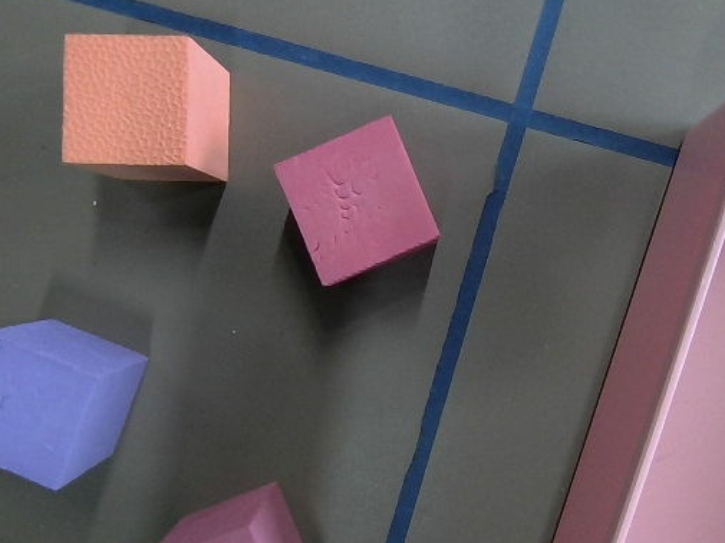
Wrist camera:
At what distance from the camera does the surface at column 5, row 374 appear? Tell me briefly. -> Around 0.326 m.
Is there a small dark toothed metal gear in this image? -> no
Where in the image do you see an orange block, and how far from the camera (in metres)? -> column 142, row 101, 0.317 m
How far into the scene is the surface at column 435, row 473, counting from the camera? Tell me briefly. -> 0.367 m or so.
